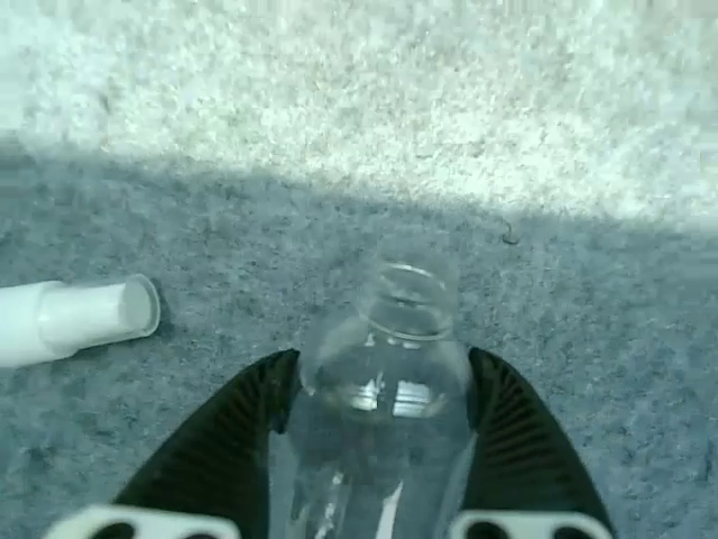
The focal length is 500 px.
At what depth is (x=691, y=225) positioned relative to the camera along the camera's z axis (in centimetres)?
16.1

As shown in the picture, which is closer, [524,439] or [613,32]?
[524,439]

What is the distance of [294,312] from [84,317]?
5.8 centimetres

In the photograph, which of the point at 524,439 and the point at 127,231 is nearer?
the point at 524,439

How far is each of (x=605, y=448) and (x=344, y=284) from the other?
0.113 meters

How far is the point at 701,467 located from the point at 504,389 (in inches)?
5.26

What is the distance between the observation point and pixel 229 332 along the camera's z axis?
6.30 inches

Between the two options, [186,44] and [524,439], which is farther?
[186,44]

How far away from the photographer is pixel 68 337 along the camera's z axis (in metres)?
0.137

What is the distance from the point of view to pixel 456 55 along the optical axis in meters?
0.142

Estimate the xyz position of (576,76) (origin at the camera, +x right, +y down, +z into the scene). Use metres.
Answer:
(0.059, -0.056, 0.146)

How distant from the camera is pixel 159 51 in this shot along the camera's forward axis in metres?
0.137

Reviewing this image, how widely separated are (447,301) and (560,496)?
0.086 metres

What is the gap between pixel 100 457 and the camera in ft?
0.557

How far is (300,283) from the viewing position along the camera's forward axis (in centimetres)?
15.7

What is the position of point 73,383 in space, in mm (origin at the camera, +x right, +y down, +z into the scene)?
(-95, 36, 162)

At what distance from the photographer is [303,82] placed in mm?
141
